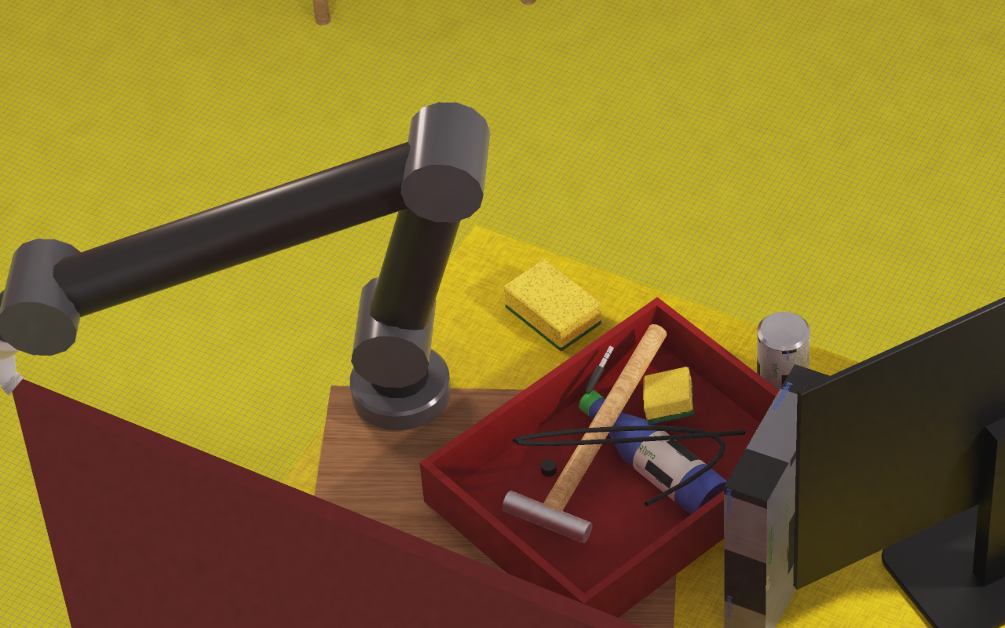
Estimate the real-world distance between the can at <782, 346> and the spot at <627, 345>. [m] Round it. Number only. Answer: 0.2
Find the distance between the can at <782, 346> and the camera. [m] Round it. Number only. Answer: 4.0
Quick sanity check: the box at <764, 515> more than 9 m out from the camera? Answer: No
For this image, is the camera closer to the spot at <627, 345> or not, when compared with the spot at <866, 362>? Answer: No
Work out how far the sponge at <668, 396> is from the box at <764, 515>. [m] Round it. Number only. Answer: 0.4
